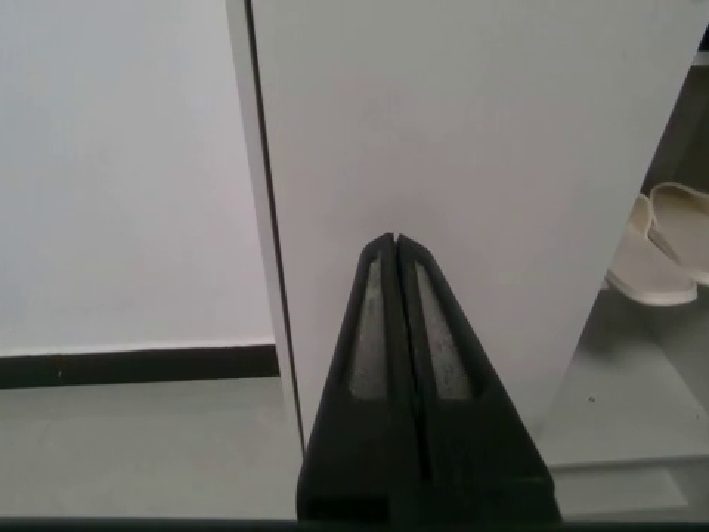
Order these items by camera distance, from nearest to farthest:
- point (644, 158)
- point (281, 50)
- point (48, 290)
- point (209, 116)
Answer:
point (281, 50), point (644, 158), point (209, 116), point (48, 290)

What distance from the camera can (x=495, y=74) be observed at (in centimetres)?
27.9

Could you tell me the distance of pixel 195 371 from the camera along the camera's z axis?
2.659 feet

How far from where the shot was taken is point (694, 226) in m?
0.53

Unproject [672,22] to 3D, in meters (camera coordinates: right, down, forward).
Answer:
(0.178, -0.136, 0.270)

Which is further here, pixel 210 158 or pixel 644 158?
pixel 210 158

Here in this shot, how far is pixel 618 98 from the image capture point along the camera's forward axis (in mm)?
294

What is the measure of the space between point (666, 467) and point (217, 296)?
70.9 cm

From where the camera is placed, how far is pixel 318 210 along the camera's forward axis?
0.32 metres

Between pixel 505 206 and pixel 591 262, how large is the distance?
0.10m

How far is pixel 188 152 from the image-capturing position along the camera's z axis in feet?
1.97

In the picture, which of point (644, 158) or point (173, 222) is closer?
point (644, 158)

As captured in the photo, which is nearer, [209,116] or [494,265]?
[494,265]

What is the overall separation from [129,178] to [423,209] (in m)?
0.44

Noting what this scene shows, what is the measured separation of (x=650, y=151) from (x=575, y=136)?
0.185ft

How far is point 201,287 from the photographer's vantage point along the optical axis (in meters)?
0.72

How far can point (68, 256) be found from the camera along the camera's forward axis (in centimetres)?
67.8

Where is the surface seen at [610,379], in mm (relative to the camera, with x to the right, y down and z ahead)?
(359, 159, 672)

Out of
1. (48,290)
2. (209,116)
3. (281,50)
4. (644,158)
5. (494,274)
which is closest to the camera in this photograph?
(281,50)

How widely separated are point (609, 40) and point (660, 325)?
57.7 centimetres

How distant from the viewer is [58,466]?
2.375 feet

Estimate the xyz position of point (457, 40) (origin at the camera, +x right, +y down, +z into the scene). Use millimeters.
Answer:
(56, -123, 266)

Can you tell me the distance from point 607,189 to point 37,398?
891 millimetres
